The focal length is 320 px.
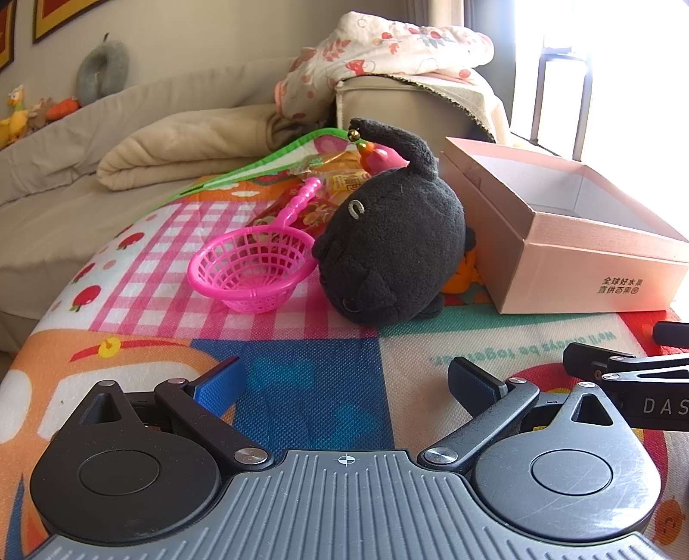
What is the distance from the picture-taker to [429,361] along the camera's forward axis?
15.8cm

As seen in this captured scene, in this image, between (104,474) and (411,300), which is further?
(411,300)

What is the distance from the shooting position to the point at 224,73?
0.797 metres

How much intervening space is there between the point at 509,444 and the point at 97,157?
1336 millimetres

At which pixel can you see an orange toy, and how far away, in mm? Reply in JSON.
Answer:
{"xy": [463, 280], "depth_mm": 198}

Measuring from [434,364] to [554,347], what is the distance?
79 mm

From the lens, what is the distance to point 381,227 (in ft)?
0.469

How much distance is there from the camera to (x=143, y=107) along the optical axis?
80.2 cm

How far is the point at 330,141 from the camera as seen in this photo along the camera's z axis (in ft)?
1.338

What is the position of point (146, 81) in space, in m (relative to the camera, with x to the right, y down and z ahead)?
(-0.780, -0.796, 0.892)

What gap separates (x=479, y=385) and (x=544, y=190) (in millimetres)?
315

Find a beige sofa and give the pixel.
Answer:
(86,172)

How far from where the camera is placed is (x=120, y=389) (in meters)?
0.080

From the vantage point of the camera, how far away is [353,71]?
0.407m

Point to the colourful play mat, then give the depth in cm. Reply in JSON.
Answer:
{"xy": [302, 358], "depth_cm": 16.1}

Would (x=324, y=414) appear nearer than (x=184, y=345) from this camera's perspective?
Yes

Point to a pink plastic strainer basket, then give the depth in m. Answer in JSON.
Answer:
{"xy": [254, 269], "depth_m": 0.220}

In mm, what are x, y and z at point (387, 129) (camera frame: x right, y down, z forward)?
(21, -81, 153)

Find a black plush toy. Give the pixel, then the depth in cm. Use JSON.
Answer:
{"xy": [392, 254], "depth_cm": 14.4}

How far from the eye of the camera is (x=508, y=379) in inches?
3.73

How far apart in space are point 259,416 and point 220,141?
564mm

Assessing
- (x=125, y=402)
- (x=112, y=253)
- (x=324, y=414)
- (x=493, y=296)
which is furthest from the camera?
(x=112, y=253)

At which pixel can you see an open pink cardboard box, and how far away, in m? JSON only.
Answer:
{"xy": [573, 241], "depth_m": 0.147}
